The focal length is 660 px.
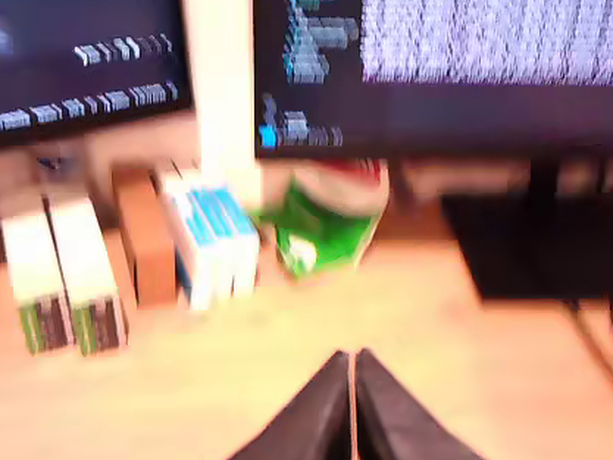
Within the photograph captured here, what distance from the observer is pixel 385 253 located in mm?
594

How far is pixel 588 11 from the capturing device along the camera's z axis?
456 millimetres

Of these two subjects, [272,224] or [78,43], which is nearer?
[78,43]

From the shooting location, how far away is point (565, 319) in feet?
1.70

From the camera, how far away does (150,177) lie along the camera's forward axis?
0.61 metres

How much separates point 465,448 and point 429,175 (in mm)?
589

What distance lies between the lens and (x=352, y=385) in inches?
4.52

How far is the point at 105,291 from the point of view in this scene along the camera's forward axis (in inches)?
18.34

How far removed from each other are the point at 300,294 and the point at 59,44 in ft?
0.84

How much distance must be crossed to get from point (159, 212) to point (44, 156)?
11.9 centimetres

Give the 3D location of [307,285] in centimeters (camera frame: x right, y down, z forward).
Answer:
(0.1, 4.7, 55.4)

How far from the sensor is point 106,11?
1.567 feet

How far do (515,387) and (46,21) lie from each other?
407 millimetres

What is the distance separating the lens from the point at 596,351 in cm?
48.9

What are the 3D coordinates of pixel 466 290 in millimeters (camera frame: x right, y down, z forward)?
(133, 50, 548)

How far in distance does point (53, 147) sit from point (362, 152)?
0.27 m

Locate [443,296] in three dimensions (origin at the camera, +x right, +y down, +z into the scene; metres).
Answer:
(0.113, 0.055, 0.542)

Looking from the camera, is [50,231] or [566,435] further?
[50,231]

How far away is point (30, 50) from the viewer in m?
0.46

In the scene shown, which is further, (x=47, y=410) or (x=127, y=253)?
(x=127, y=253)

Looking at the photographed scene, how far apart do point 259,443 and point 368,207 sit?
1.611 feet
